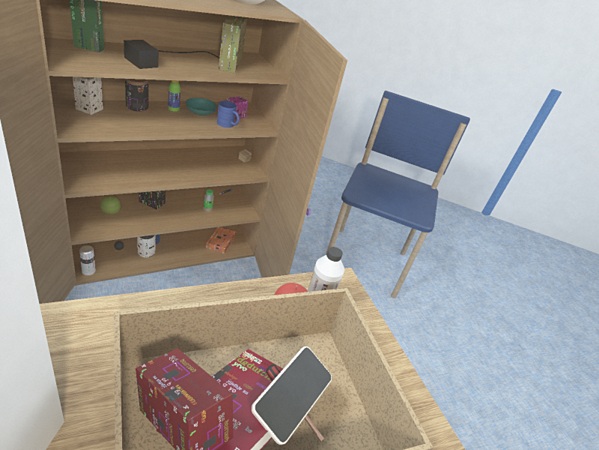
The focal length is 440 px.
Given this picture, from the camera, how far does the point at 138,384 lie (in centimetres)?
59.2

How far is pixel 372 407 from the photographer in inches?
28.60

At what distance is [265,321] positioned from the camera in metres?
0.78

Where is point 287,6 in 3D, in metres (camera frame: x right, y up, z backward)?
(-0.079, 1.400, -2.792)

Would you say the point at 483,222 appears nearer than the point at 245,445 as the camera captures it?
No

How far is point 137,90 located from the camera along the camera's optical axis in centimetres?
166.0

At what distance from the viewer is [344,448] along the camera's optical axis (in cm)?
68.9

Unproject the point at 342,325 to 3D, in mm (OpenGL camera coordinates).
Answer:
(81, -189, -817)

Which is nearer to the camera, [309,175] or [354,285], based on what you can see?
[354,285]

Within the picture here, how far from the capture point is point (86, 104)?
159.8 cm

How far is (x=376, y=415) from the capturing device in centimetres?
71.4

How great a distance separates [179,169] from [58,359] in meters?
1.25

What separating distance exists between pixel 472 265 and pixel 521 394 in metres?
0.84

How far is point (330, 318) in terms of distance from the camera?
842 mm

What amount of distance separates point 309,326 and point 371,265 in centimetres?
158.4

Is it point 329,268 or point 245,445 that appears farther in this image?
point 329,268

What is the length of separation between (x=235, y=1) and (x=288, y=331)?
4.140ft
